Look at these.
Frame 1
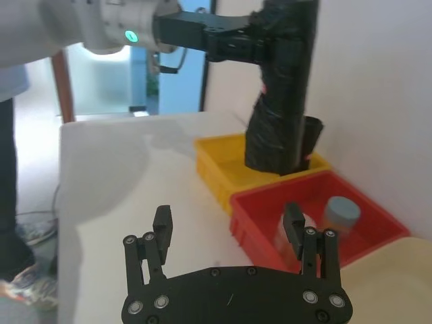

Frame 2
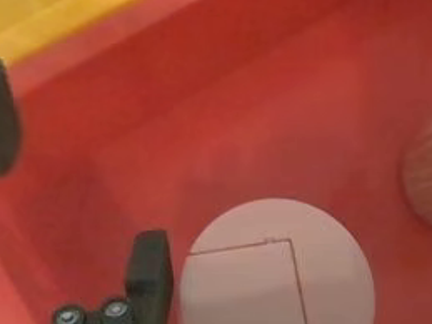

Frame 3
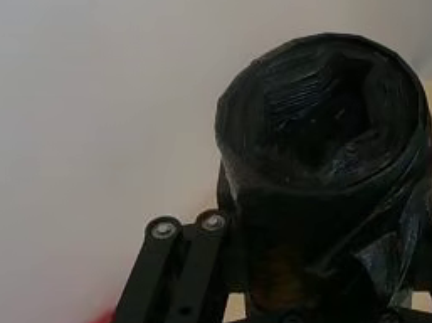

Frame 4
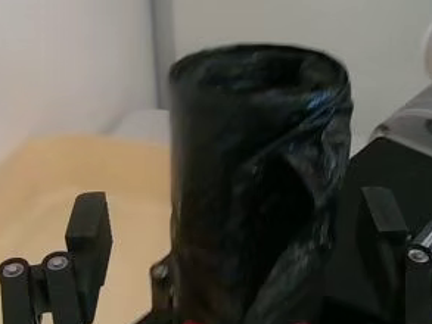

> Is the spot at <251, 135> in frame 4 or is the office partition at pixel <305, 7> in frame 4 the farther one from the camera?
The office partition at pixel <305, 7> in frame 4, I'd say.
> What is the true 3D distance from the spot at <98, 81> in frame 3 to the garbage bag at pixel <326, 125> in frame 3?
My estimate is 33 cm.
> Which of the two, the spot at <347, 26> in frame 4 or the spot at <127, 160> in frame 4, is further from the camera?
That would be the spot at <347, 26> in frame 4.
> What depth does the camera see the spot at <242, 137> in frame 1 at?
That's 62 cm.
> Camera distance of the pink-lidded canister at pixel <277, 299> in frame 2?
Estimated at 16 cm.
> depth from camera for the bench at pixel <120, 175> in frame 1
Close to 55 cm.
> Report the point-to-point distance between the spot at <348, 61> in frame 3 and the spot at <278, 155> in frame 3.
I'd say 3 cm.
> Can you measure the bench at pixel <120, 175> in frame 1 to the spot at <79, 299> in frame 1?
26 cm or so.
